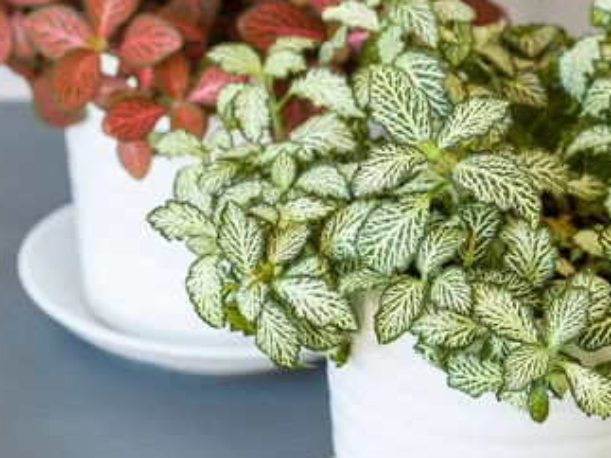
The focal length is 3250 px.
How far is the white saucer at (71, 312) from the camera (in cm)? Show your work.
Edge pixels: (44, 218), (251, 374)
Actual span ≈ 10.7 cm
Span in pixels = √((251 - 44)² + (374 - 218)²) = 259 px
Depth = focal length × actual span / span in pixels = 3250 × 10.7 / 259 = 134.3 cm
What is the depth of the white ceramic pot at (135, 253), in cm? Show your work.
Edge pixels: (93, 110), (181, 340)
Actual span ≈ 10.0 cm
Span in pixels = √((181 - 93)² + (340 - 110)²) = 246 px
Depth = focal length × actual span / span in pixels = 3250 × 10.0 / 246 = 132.1 cm
